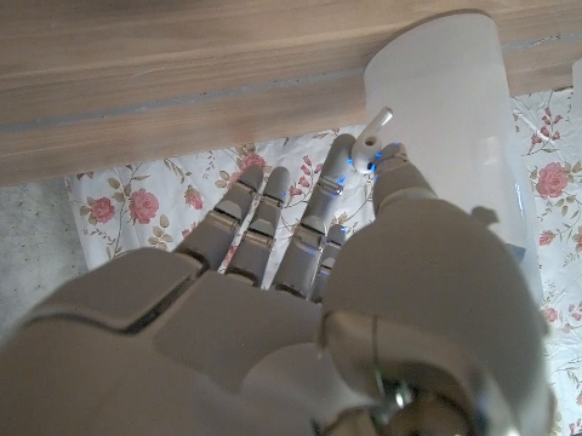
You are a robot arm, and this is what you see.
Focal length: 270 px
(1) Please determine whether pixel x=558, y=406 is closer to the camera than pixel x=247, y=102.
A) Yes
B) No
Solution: B
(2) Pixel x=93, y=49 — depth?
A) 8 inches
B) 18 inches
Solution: A
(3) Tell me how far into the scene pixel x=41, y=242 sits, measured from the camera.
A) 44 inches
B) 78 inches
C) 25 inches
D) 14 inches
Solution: C
